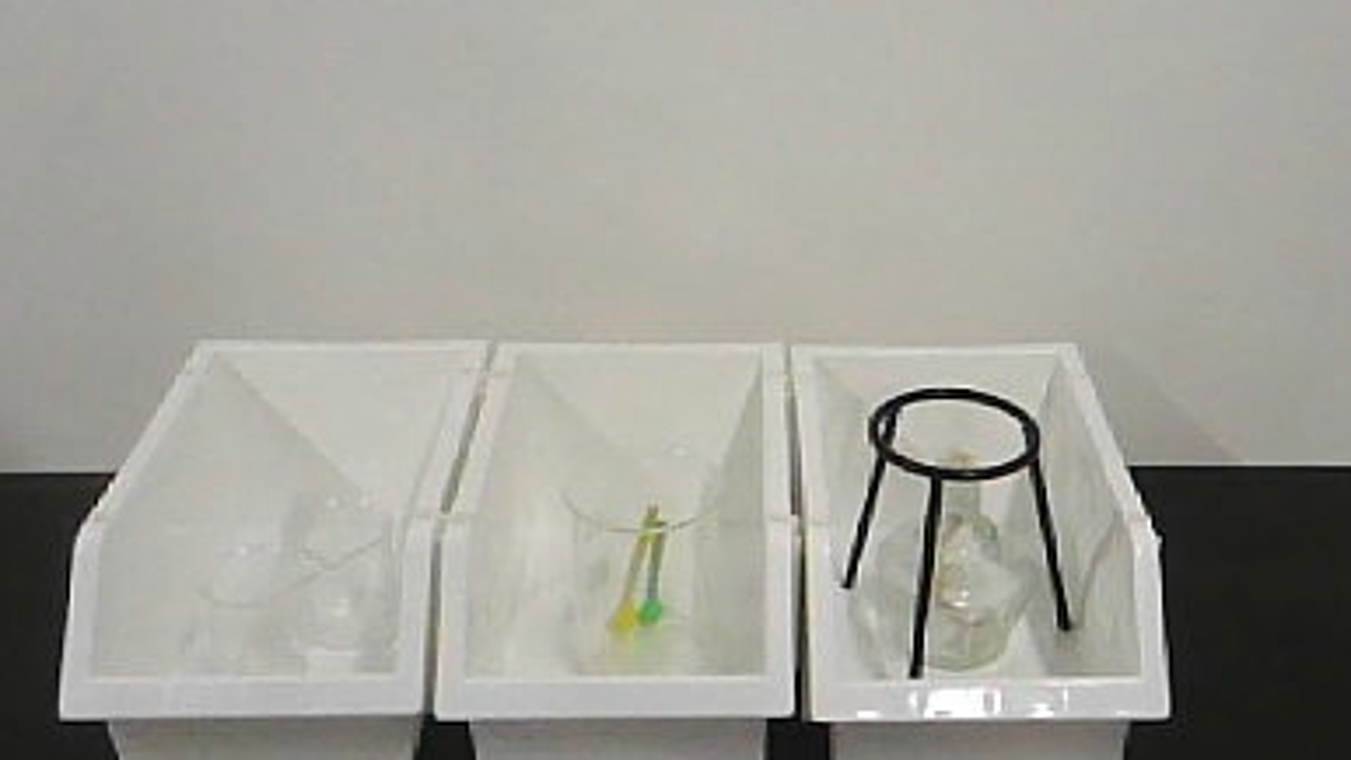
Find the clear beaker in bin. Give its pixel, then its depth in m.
(635, 604), 0.859 m
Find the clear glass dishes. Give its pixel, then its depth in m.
(320, 597), 0.877 m
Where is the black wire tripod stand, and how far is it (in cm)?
(883, 450), 93.3 cm
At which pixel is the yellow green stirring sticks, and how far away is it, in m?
(642, 604), 0.858 m
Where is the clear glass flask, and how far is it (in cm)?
(971, 558), 85.0 cm
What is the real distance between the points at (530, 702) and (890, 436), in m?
0.275
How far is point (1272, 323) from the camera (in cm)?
98.5
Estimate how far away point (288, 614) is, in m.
0.858
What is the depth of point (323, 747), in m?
0.772
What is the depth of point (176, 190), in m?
0.946
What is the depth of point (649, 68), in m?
0.925
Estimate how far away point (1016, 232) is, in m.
0.963
